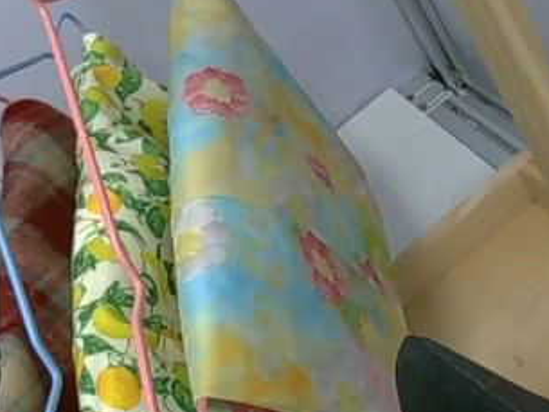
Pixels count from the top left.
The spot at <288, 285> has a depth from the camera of 349 millimetres.
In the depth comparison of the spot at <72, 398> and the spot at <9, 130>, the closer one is the spot at <72, 398>.
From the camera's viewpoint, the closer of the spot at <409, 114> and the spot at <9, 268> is the spot at <9, 268>.
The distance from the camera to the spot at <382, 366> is 391 millimetres.
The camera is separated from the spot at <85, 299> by 344 millimetres.
